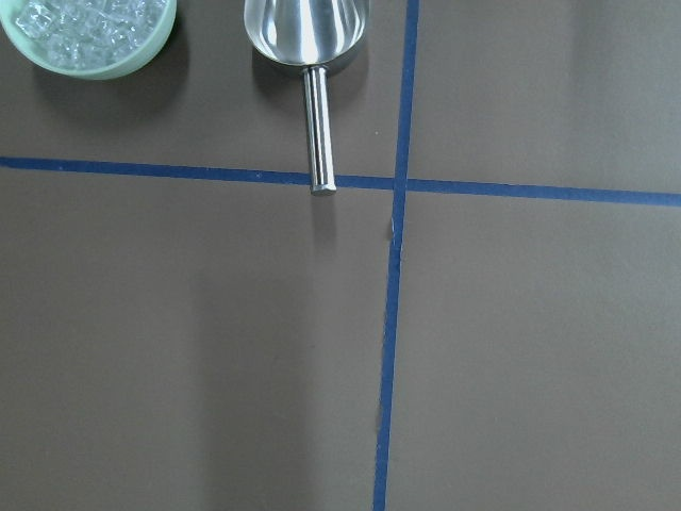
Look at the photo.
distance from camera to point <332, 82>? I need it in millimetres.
Somewhere near 407 millimetres.
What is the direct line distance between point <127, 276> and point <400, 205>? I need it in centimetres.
23.5 centimetres
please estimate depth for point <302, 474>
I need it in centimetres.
It's roughly 40.1 centimetres from the lens.
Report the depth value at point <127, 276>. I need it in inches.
About 16.2 inches from the camera.
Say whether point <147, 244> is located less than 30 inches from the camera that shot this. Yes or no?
Yes
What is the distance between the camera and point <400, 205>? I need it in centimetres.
Maybe 40.3 centimetres.
